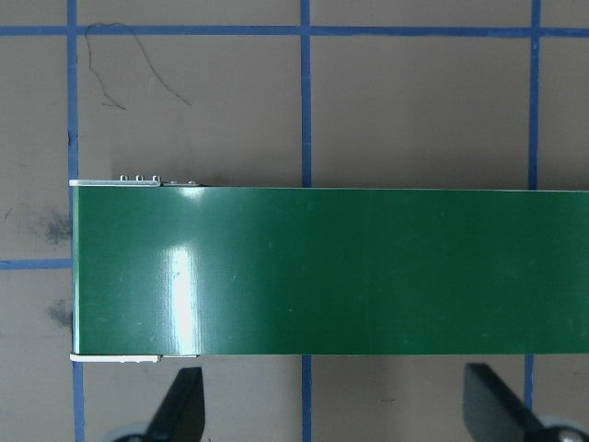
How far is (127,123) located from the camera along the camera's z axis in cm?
44.0

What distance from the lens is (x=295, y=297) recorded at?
0.379 metres

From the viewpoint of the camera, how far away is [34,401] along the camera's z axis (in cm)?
44.6

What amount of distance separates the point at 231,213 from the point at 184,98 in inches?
5.83

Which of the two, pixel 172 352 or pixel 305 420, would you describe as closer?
pixel 172 352

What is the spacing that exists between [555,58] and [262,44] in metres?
0.311

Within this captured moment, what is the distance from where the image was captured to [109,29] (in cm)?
43.7

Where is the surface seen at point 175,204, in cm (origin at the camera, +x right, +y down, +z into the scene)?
(-11.0, -1.2, 37.5)

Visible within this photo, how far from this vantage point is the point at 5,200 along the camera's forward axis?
1.441 feet

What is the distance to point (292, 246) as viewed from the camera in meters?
0.379

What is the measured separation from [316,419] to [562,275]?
284mm

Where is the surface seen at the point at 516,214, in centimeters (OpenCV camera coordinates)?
(19.7, -0.4, 38.7)

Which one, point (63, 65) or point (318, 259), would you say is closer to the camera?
point (318, 259)

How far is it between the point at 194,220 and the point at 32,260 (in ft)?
0.659

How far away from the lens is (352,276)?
38.1cm

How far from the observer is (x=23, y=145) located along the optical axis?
1.437 feet

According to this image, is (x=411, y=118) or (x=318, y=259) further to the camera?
(x=411, y=118)

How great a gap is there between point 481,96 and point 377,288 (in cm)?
23.8

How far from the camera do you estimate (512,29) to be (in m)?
0.449

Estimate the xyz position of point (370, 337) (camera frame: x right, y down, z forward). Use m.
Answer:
(0.063, 0.106, 0.380)

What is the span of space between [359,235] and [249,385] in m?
0.206
